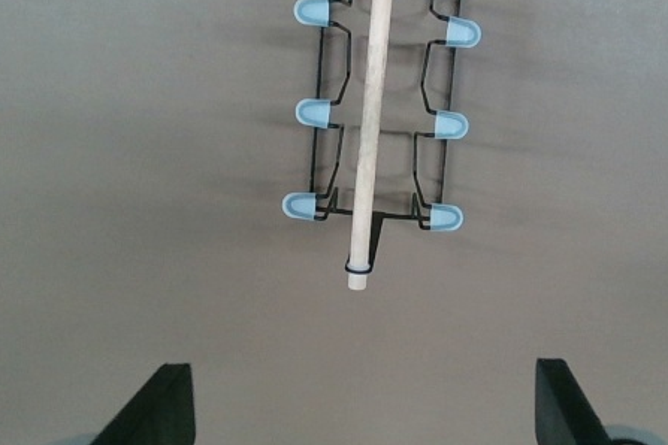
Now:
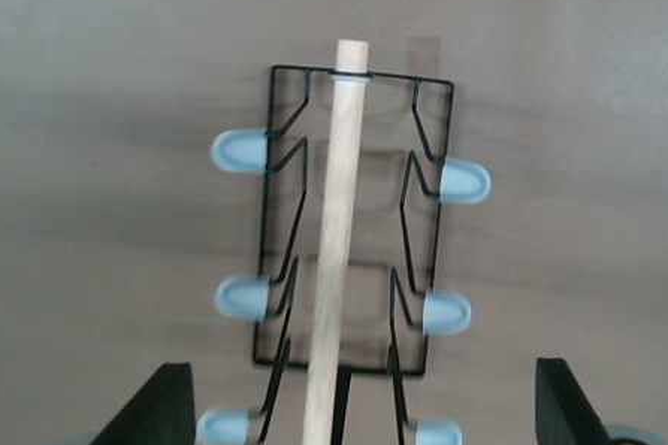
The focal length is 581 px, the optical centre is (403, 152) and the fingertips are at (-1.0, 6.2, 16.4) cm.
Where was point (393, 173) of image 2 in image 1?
[416, 61]
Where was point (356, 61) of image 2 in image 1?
out of view
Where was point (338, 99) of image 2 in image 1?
out of view
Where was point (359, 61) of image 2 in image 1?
out of view
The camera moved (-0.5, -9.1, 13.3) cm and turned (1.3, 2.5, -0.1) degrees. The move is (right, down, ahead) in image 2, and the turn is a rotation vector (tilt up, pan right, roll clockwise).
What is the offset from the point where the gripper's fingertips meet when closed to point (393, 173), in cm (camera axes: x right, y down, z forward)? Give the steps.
Same point in image 1: (416, 61)
Lens distortion: small
Without the rotation = (416, 61) rotated by (-1.3, -2.5, 0.1) degrees = (391, 74)
Disparity in y = 74 - 173 = -99 px
Pixels from centre = 74 - 152 = -78 px
Depth = (focal length * move down - pixels from centre * move ahead) / disparity = (581 * (-9.1) - (-78) * 13.3) / (-99) = (-5287.1 - (-1037.4)) / (-99) = -4249.7 / (-99) = 42.9 cm
Right of the camera = (x - centre x) * depth / focal length = (393 - 403) * 42.9 / 581 = -0.7 cm
Down from the camera = (y - centre y) * depth / focal length = (173 - 152) * 42.9 / 581 = 1.6 cm
From the fingertips = (right, down, depth) - fingertips = (-0.7, 1.6, 42.9) - (-1.0, 6.2, 16.4) = (0.3, -4.6, 26.5) cm
Would the fingertips close on that exact spot? no
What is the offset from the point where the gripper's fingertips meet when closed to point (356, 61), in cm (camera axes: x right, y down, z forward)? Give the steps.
Same point in image 1: out of view, so can't triangulate
Depth: about 24.2 cm
Right of the camera = (x - centre x) * depth / focal length = (356 - 403) * 24.2 / 581 = -2.0 cm
Down from the camera = (y - centre y) * depth / focal length = (61 - 152) * 24.2 / 581 = -3.8 cm
From the fingertips = (right, down, depth) - fingertips = (-2.0, -3.8, 24.2) - (-1.0, 6.2, 16.4) = (-1.0, -10.0, 7.8) cm
Would the fingertips close on that exact spot? no
